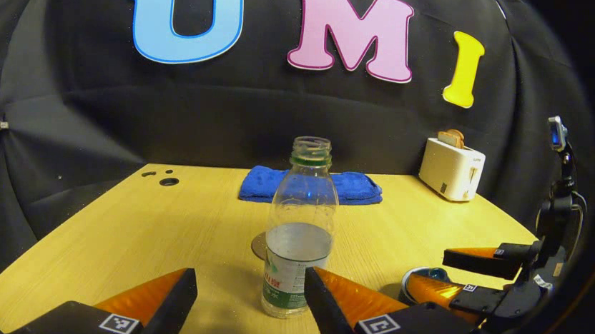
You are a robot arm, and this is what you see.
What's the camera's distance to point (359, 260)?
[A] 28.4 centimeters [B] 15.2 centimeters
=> [A] 28.4 centimeters
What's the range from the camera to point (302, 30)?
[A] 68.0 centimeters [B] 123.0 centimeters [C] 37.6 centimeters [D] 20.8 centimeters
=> [C] 37.6 centimeters
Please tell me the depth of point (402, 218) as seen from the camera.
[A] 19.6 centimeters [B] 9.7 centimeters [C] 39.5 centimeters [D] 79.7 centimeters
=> [C] 39.5 centimeters
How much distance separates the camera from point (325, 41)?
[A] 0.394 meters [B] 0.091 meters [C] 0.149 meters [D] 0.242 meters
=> [A] 0.394 meters
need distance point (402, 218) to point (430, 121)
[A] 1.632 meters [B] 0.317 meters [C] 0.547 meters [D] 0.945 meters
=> [B] 0.317 meters
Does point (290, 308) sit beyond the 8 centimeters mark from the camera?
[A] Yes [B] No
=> [A] Yes
